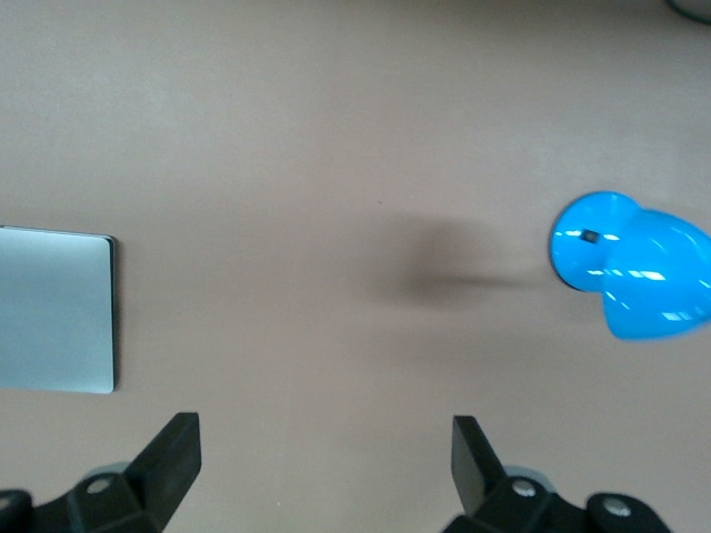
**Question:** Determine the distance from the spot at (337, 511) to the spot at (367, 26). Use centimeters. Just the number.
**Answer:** 67.3

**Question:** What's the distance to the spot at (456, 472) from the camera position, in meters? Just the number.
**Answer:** 0.141

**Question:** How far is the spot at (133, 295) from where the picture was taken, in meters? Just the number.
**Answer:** 0.553

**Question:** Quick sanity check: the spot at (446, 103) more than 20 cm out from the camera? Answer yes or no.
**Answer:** yes

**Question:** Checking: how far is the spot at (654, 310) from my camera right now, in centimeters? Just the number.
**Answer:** 34.3

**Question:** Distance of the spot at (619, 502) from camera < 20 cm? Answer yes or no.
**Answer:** yes

